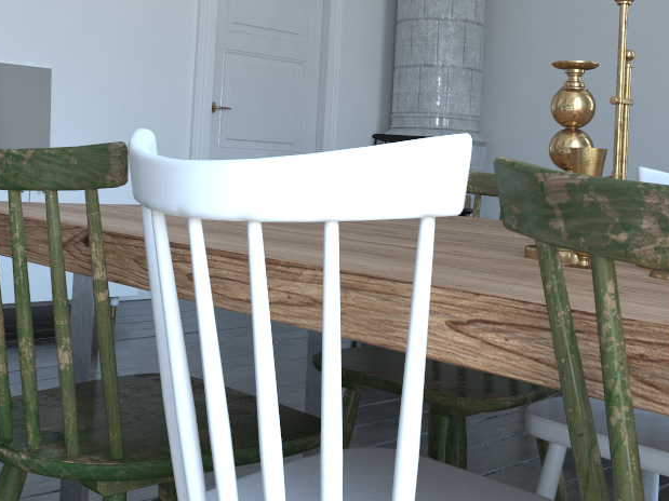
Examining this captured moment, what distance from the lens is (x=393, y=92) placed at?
6.45 metres

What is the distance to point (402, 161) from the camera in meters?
0.72

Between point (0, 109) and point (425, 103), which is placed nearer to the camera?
point (0, 109)

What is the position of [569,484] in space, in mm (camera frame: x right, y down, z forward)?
(624, 617, 2627)

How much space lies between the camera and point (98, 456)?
3.94 ft

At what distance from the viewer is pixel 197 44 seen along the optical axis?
548 centimetres

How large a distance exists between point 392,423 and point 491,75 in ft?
13.1

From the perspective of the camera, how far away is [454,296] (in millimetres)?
792

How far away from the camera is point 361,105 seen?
21.3ft

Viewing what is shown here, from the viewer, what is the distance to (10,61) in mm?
4735

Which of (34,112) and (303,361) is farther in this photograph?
(34,112)

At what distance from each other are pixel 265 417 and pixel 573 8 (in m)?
5.76

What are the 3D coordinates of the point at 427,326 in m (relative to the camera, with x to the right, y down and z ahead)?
(0.07, 0.06, 0.76)

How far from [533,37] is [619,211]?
6005 millimetres

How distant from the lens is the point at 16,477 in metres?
1.39

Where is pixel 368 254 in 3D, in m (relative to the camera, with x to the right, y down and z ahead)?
(0.04, 0.00, 1.08)

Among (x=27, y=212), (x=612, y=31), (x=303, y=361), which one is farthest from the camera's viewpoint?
(x=612, y=31)

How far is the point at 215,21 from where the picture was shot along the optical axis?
218 inches

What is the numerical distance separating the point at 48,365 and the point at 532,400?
8.03 ft

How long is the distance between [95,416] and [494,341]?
2.57 feet

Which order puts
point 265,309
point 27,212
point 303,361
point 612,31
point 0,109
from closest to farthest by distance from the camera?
point 265,309 → point 27,212 → point 303,361 → point 0,109 → point 612,31

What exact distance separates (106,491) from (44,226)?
0.36 m

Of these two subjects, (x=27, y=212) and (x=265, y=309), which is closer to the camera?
(x=265, y=309)
